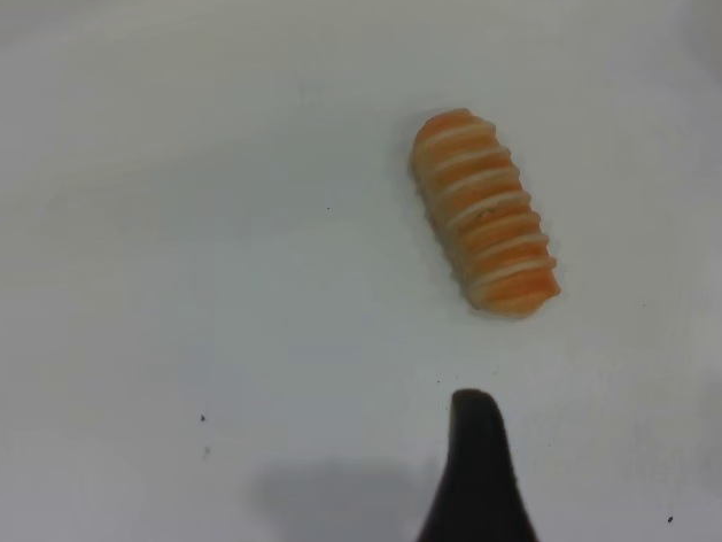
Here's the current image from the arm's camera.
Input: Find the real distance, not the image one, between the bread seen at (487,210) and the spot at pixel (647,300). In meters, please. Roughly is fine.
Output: The distance separating the bread seen at (487,210) and the spot at pixel (647,300) is roughly 0.13 m.
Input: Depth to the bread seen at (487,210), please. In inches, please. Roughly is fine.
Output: Measured from the camera, the bread seen at (487,210) is 18 in away.
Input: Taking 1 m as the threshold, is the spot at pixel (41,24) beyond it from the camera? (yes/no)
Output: No.
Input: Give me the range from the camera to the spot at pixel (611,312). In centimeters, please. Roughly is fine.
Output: The camera sees the spot at pixel (611,312) at a depth of 47 cm.
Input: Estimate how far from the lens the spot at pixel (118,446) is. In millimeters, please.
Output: The camera sees the spot at pixel (118,446) at a depth of 452 mm.
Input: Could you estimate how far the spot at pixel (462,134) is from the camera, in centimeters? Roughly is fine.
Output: The spot at pixel (462,134) has a depth from the camera of 47 cm.
